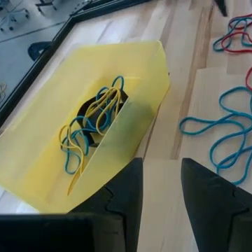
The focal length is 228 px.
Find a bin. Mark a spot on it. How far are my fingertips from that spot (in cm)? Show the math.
Where the fingertips would meet: pixel (162, 167), depth ≈ 11.0 cm
Bin: pixel (126, 70), depth ≈ 39.3 cm
Forward = object depth − fingertip depth = 39.3 − 11.0 = 28.3 cm
Right of the fingertips ≈ -3.7 cm
Down from the fingertips ≈ -11.9 cm
Straight-line distance = √(forward² + right² + down²) = √(28.3² + (-3.7)² + (-11.9)²) = 30.9 cm
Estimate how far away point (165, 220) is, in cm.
22.9
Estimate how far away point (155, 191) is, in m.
0.252
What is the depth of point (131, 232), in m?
0.071
